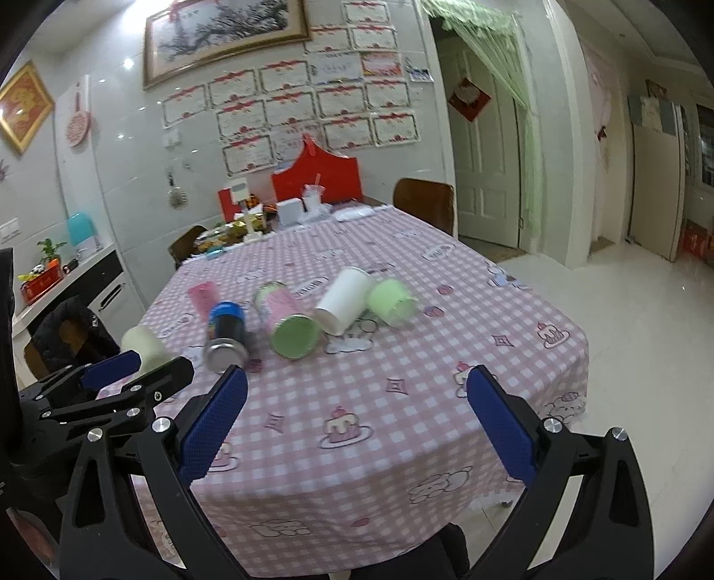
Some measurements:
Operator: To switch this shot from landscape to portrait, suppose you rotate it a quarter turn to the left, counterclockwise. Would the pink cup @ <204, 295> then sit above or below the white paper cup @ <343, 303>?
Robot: below
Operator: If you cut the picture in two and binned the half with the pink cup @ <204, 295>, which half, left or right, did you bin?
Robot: left
